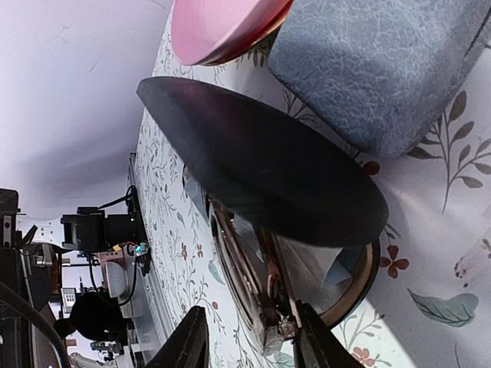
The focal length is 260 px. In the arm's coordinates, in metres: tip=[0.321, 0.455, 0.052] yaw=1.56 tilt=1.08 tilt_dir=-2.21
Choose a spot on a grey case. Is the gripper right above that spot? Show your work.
Grey case: pixel (379, 67)
Going straight down, the gripper lands at: (255, 315)
Gap right in the picture ≈ 0.055 m
Gap up in the picture ≈ 0.079 m
Picture right, in the arm's axes = (cos(yaw), sin(yaw)) = (cos(1.56), sin(1.56)) = (0.011, 1.000)
Picture up, in the arm's axes = (-sin(yaw), cos(yaw)) = (-1.000, 0.011)
Move = gap right * picture right + gap up * picture up = 0.055 * (0.011, 1.000) + 0.079 * (-1.000, 0.011) = (-0.078, 0.056) m
Target = tip + move = (0.321, 0.455) + (-0.078, 0.056) = (0.243, 0.511) m
Length of the move = sqrt((-0.078)^2 + 0.056^2) = 0.096 m
Lined up (within 0.02 m)? 0.096 >= 0.02, so no
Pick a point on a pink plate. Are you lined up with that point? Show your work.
Pink plate: pixel (209, 28)
Going straight down, the gripper lands at: (255, 315)
Gap right in the picture ≈ -0.080 m
Gap up in the picture ≈ 0.190 m
Picture right, in the arm's axes = (cos(yaw), sin(yaw)) = (cos(1.56), sin(1.56)) = (0.011, 1.000)
Picture up, in the arm's axes = (-sin(yaw), cos(yaw)) = (-1.000, 0.011)
Move = gap right * picture right + gap up * picture up = -0.080 * (0.011, 1.000) + 0.190 * (-1.000, 0.011) = (-0.191, -0.078) m
Target = tip + move = (0.321, 0.455) + (-0.191, -0.078) = (0.130, 0.377) m
Length of the move = sqrt((-0.191)^2 + (-0.078)^2) = 0.206 m
Lined up (within 0.02 m)? 0.206 >= 0.02, so no
